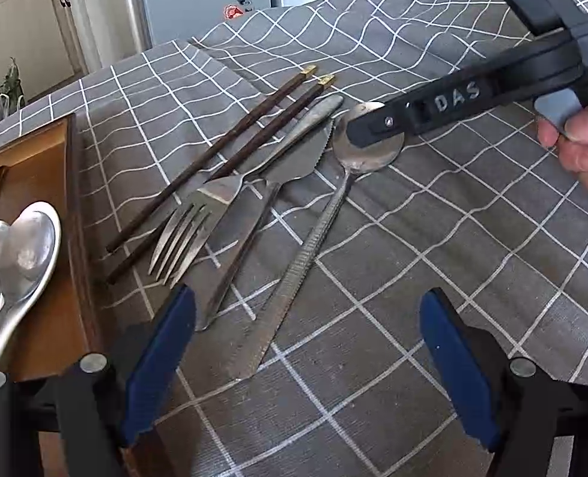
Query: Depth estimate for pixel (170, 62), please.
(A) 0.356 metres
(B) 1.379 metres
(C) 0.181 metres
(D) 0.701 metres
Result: A
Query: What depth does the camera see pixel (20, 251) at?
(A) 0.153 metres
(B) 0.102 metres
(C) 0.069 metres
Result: A
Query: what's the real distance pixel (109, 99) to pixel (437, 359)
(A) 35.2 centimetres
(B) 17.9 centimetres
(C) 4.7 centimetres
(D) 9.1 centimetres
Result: A
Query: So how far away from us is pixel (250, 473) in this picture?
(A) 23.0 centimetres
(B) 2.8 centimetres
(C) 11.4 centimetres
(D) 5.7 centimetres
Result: C
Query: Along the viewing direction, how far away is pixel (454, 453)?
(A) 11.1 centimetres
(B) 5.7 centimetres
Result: A
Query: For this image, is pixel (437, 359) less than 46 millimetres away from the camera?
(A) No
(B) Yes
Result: A
